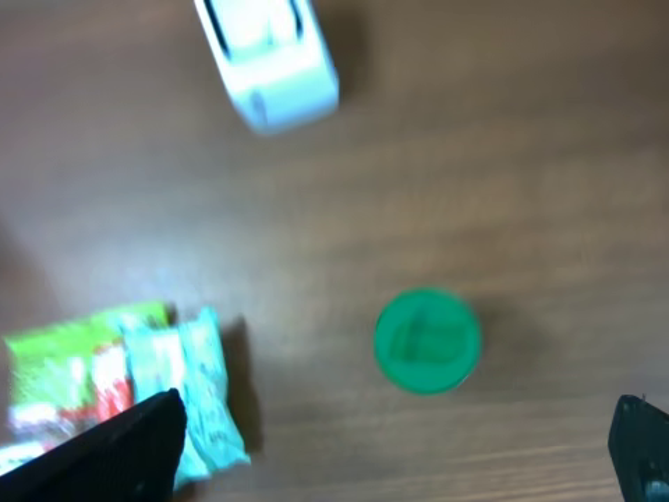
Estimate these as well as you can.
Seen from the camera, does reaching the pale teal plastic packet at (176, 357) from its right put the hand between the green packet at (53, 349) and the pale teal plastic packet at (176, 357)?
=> No
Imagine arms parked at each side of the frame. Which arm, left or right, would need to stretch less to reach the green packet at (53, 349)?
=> Left
